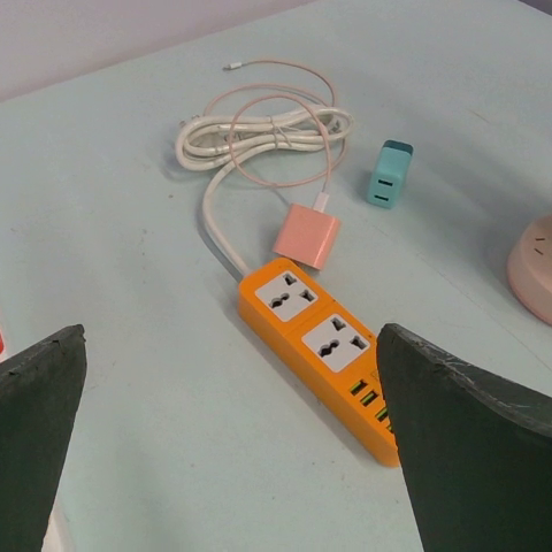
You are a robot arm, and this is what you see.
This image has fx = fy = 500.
Suppose the image is rotated 180 degrees. Which of the orange power strip or the teal charger would end up nearer the top edge?
the orange power strip
Reading the photo as a north-up map, which of the orange power strip or the teal charger would you reach first when walking in from its northern edge?
the teal charger
